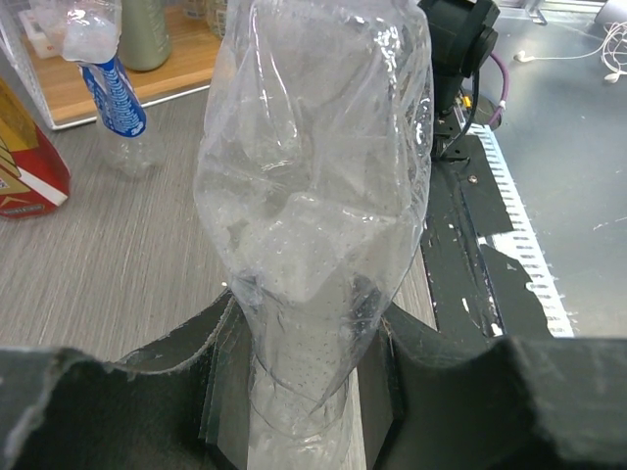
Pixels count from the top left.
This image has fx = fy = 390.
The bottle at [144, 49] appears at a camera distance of 45.5 cm.
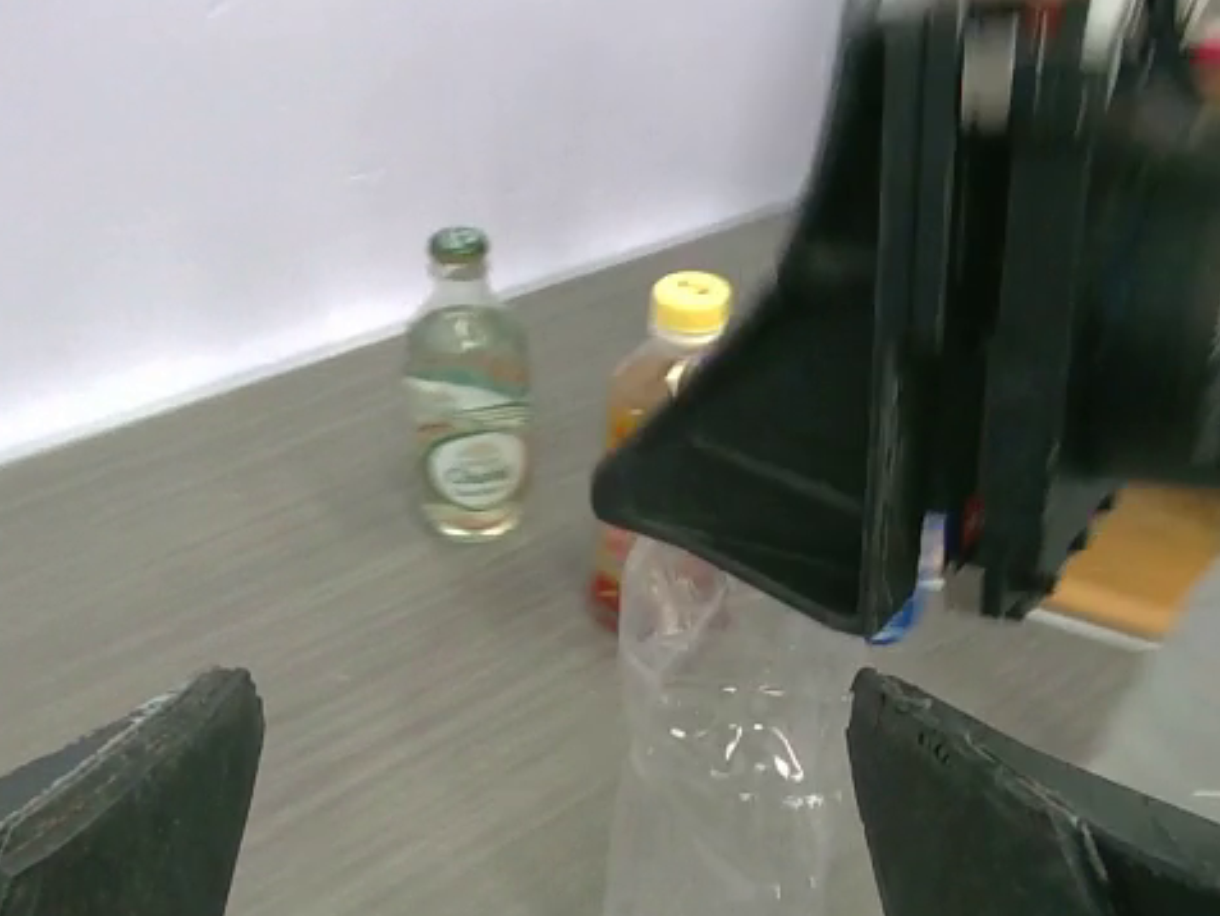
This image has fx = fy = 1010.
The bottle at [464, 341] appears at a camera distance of 48.1 cm.
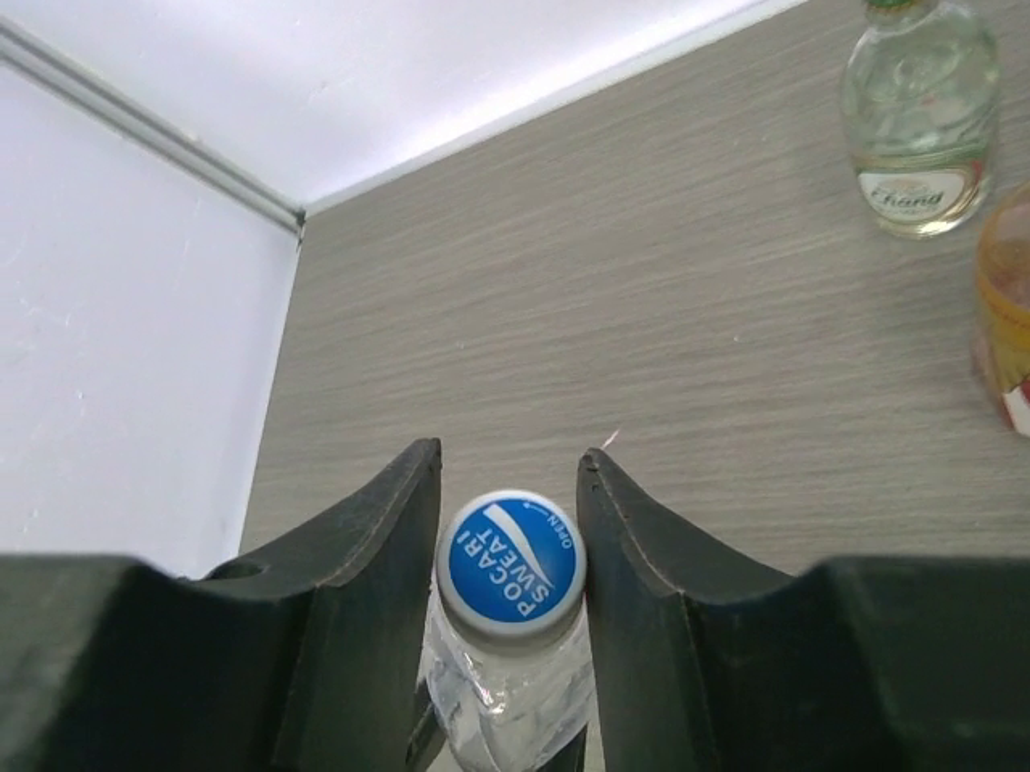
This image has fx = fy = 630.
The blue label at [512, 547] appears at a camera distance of 12.2 cm.
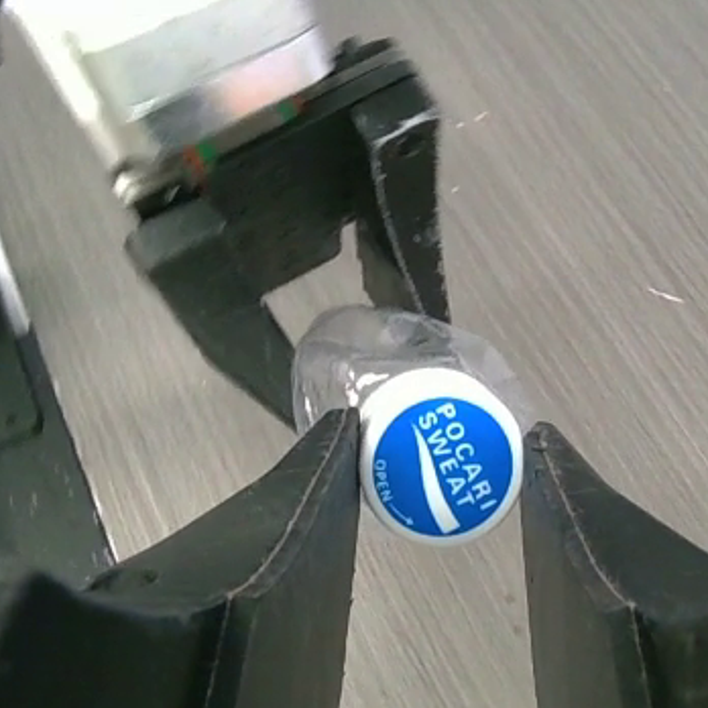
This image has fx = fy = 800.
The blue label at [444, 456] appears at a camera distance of 13.6 cm.
